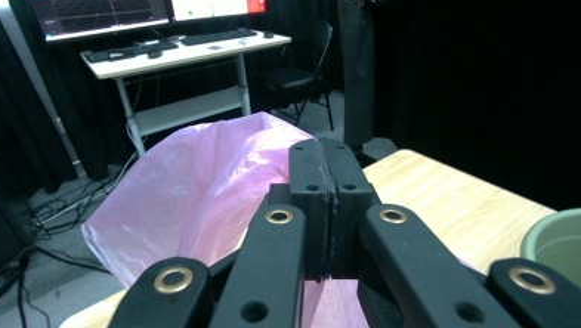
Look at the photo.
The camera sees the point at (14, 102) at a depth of 1.67 meters.
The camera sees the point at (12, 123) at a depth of 1.68 meters.
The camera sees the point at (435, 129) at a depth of 1.49 meters.
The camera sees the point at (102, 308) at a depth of 0.48 meters.
